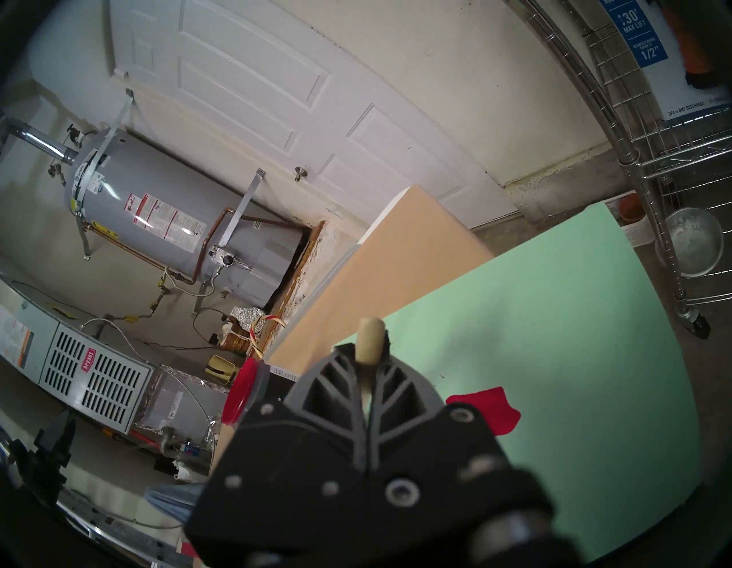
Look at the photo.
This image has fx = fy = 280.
the point at x=561, y=299 distance from viewpoint - 5 in
the point at x=397, y=5 depth estimate - 24 in
Euclidean the point at x=114, y=293–the point at x=145, y=414 - 38 in
farther from lens, the point at x=570, y=488 or the point at x=114, y=293 - the point at x=114, y=293
the point at x=339, y=354 vs the point at x=552, y=181 farther - the point at x=552, y=181
